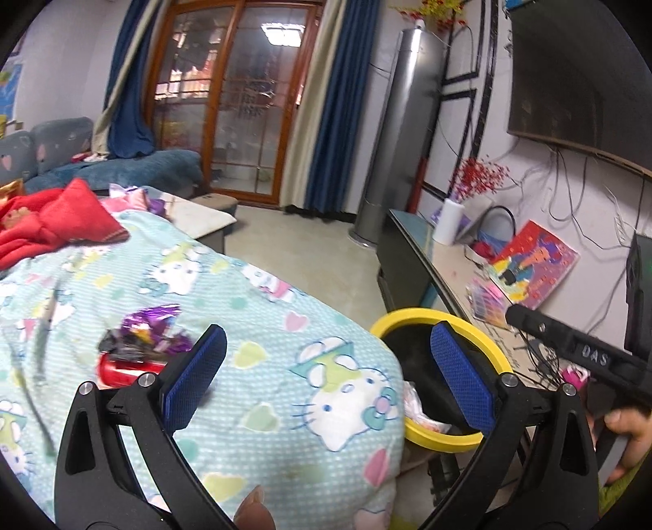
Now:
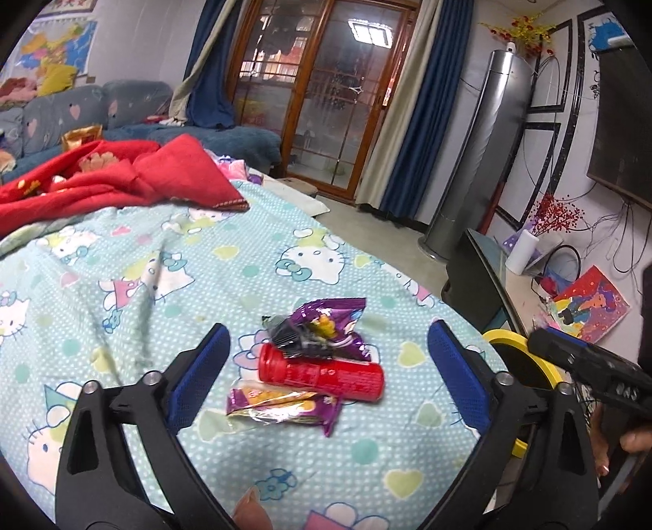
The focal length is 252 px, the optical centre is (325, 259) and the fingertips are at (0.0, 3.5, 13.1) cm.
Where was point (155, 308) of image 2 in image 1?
[49, 336]
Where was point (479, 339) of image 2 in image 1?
[349, 328]
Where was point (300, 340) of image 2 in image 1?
[117, 347]
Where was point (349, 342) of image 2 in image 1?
[167, 346]
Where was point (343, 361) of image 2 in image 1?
[157, 363]
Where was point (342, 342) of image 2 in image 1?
[158, 347]
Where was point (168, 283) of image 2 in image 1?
[59, 316]
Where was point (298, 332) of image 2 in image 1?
[117, 341]
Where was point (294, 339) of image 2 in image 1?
[112, 346]
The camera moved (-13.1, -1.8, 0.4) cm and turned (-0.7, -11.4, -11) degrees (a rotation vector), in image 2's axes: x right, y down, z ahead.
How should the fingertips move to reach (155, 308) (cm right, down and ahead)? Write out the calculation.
Match in image 1: (49, 336)
Lens distortion: too large to triangulate
Depth ≈ 19.5 cm
Right of the camera ≈ -16.0 cm
Down from the camera ≈ 4.6 cm
From the fingertips = (right, down, depth) - fingertips = (-16.0, 4.6, 19.5) - (0.0, 3.5, 13.1) = (-16.0, 1.1, 6.4) cm
If I closed now, would that point be between the fingertips? no
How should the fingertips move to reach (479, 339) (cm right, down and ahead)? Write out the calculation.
Match in image 1: (349, 328)
Lens distortion: too large to triangulate
Depth ≈ 26.9 cm
Right of the camera ≈ 19.9 cm
Down from the camera ≈ 10.3 cm
From the fingertips = (right, down, depth) - fingertips = (19.9, 10.3, 26.9) - (0.0, 3.5, 13.1) = (19.9, 6.8, 13.8) cm
If I closed now, would that point be between the fingertips? no
